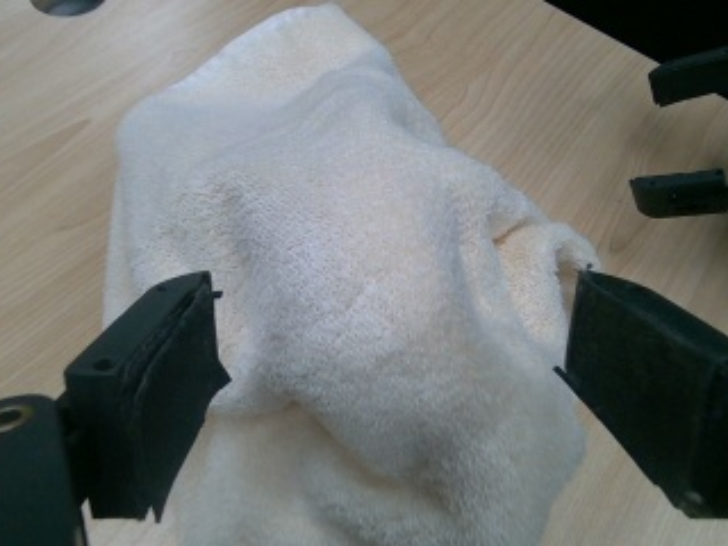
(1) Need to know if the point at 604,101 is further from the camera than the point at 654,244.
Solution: Yep
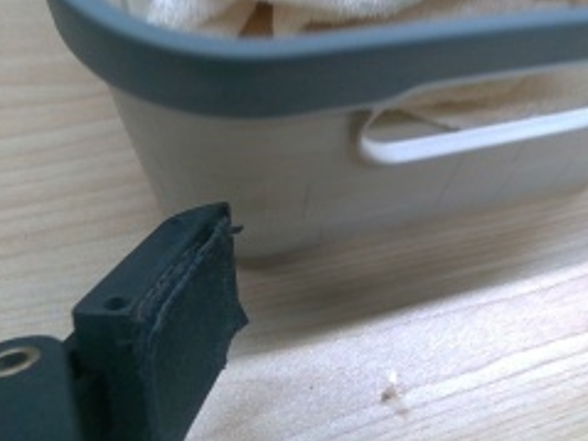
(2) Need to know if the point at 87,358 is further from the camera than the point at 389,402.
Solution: Nope
